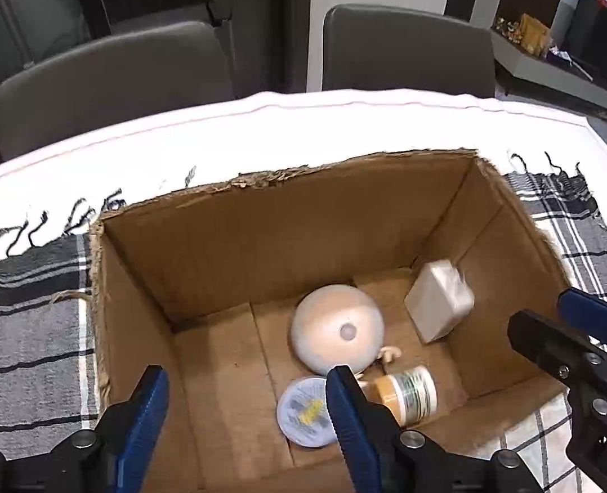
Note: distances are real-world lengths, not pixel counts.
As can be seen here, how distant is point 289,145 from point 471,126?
29.9 centimetres

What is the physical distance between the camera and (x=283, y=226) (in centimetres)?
20.4

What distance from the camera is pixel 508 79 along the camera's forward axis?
2.04m

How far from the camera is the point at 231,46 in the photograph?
135.8cm

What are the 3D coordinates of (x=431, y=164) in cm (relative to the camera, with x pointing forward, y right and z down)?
(19.7, 7.8, -5.1)

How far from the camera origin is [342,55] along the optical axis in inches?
19.44

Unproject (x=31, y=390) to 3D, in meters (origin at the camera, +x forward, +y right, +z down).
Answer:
(0.221, -0.242, 0.127)

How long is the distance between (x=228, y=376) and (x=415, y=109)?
1.473 feet

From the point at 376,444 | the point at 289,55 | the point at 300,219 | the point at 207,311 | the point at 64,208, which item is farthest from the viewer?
the point at 289,55

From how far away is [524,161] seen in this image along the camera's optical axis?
45.2cm

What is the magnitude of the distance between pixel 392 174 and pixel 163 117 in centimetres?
36.1

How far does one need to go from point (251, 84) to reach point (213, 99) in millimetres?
1266

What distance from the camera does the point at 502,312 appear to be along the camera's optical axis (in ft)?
0.69

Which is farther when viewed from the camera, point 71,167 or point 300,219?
point 71,167

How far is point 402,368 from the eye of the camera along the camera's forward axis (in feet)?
0.87

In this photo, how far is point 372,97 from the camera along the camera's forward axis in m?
0.48

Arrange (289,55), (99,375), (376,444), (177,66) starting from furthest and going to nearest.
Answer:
(289,55) → (177,66) → (99,375) → (376,444)

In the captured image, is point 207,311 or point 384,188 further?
point 207,311

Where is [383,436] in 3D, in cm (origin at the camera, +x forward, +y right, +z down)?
(7.8, 2.2, 4.7)

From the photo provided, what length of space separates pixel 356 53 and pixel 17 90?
519mm

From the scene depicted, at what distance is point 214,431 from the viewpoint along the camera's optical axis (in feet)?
0.73

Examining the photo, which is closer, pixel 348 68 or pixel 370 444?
pixel 370 444

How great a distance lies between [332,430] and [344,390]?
0.15m
